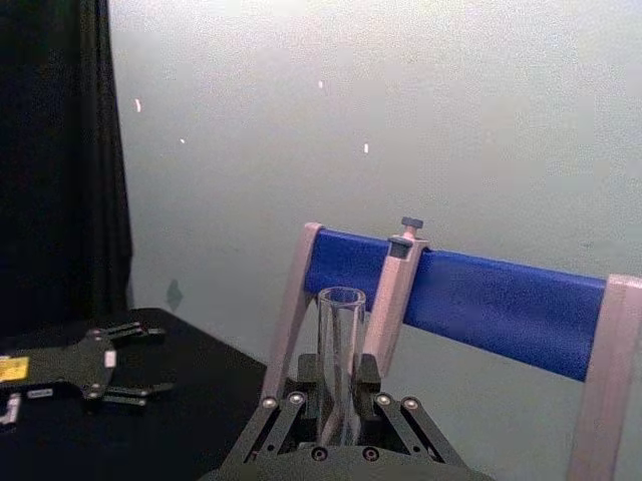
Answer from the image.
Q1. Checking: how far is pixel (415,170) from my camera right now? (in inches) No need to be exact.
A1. 18 in, roughly.

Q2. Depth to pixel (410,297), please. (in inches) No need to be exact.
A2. Looks like 13 in.

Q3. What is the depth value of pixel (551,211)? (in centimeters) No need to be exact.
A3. Close to 37 cm.

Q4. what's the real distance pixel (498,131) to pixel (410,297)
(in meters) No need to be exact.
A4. ~0.19 m

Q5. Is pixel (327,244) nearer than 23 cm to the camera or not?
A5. no

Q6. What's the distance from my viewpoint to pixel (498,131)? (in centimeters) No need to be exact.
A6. 39 cm, roughly.

